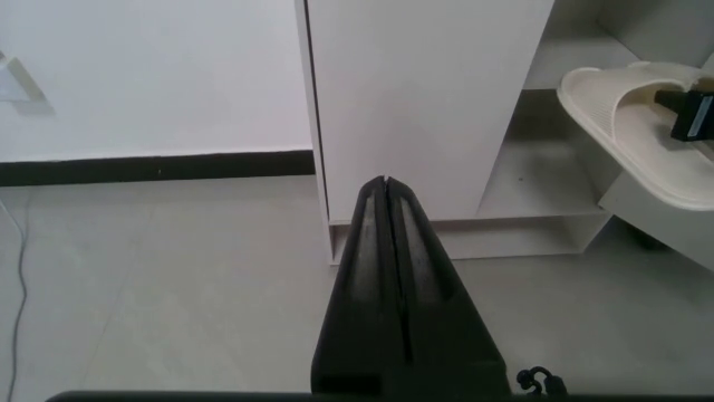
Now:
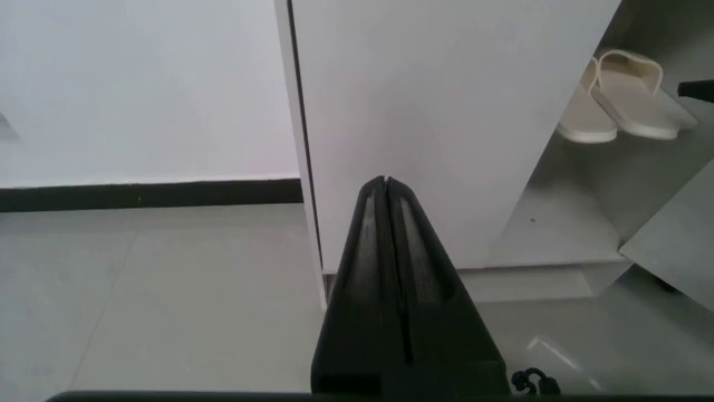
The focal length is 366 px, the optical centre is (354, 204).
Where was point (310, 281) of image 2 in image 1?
[319, 241]
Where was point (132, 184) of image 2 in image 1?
[154, 157]
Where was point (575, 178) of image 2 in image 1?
[557, 143]
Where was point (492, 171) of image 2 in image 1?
[477, 118]
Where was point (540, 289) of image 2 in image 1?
[528, 246]
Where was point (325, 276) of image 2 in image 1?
[331, 228]
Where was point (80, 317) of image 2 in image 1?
[111, 275]
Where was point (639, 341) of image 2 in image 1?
[618, 289]
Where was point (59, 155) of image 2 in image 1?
[89, 130]
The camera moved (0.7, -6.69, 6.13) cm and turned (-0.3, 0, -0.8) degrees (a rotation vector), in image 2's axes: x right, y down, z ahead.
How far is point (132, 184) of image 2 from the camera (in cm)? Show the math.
Match in image 1: (154, 157)
Lens distortion: small
Corrected for the turn = (154, 157) rotated by (0.3, 0, 0.8) degrees = (155, 152)
Parallax in y = 152 − 184 = -32 px
Pixels from centre = 152 − 204 = -52 px
Depth = (focal length × move down − pixels from centre × move ahead) / parallax = (366 × (-6.69) − (-52) × 6.13) / (-32) = (-2448.54 − (-318.76)) / (-32) = -2129.78 / (-32) = 66.6 cm
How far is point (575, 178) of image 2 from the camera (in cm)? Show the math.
Match in image 1: (557, 143)
Lens distortion: small
Corrected for the turn = (557, 143) rotated by (0.3, 0, 0.8) degrees = (558, 144)
Parallax in y = 144 − 178 = -34 px
Pixels from centre = 144 − 204 = -60 px
Depth = (focal length × move down − pixels from centre × move ahead) / parallax = (366 × (-6.69) − (-60) × 6.13) / (-34) = (-2448.54 − (-367.8)) / (-34) = -2080.74 / (-34) = 61.2 cm
